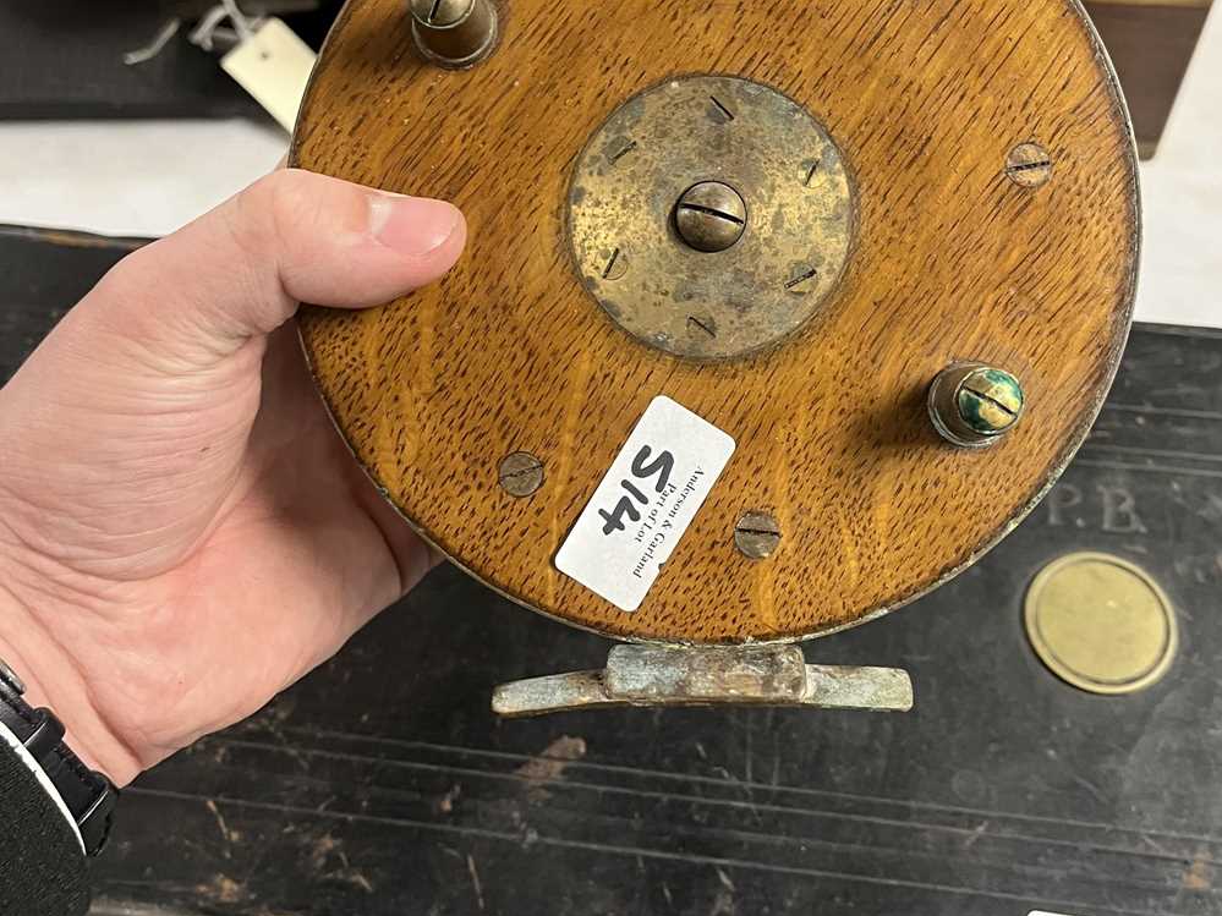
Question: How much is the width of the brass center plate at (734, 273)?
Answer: 5.3 centimetres

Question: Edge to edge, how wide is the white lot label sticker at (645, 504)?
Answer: 1.8 centimetres

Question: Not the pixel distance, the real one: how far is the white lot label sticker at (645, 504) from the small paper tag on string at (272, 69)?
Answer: 33.7 centimetres

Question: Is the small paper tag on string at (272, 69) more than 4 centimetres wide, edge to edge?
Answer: No

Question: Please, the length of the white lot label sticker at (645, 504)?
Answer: 3.7 centimetres

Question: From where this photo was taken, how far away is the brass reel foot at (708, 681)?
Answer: 38.0 centimetres

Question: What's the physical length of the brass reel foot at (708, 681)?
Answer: 8.3 centimetres

